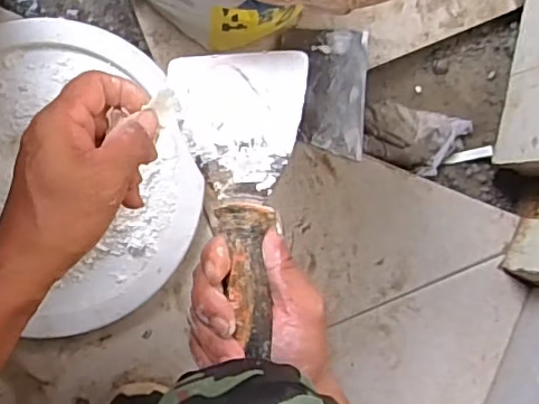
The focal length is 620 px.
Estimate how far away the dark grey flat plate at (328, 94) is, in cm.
64.5
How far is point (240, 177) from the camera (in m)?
0.382
